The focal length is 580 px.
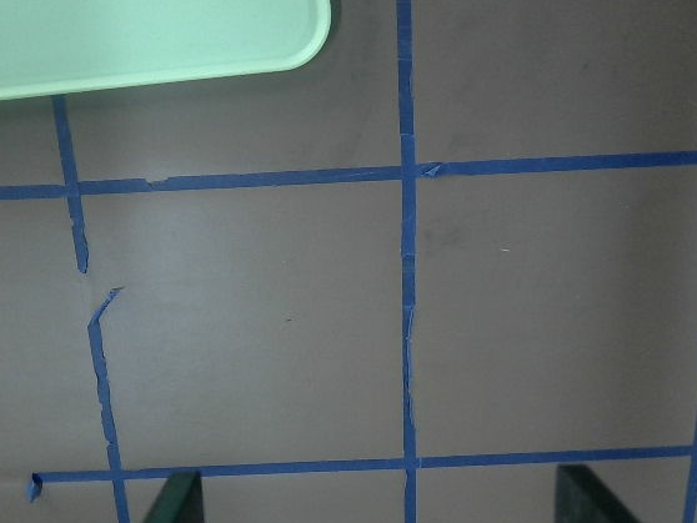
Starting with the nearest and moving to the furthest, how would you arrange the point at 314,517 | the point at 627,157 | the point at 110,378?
the point at 627,157, the point at 110,378, the point at 314,517

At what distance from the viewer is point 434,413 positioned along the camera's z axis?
47.1 cm

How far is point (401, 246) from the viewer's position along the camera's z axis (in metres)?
0.435

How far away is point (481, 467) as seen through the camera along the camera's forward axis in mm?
485

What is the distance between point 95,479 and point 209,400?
0.409 ft

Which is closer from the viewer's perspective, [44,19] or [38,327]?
[44,19]

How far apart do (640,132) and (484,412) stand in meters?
0.241

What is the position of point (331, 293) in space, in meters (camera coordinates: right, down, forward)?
(-0.013, 0.025, 0.443)

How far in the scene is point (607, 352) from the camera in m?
0.462

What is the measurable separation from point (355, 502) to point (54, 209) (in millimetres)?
337

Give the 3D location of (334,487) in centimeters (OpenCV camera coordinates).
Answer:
(-1.2, 19.1, 48.5)

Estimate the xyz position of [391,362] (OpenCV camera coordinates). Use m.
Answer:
(0.034, 0.080, 0.459)

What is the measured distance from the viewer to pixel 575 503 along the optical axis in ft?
0.441

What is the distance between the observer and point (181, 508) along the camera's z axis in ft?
0.408

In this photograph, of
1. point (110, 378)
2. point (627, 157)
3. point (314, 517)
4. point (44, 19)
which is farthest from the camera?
point (314, 517)

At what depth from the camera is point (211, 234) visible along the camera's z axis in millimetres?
428

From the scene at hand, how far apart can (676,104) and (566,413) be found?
0.813ft

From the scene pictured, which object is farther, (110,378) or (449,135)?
(110,378)

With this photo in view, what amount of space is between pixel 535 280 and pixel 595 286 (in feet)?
0.153

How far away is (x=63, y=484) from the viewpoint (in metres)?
0.478

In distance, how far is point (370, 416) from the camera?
1.541 ft

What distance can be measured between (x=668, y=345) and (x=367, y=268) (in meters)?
0.246
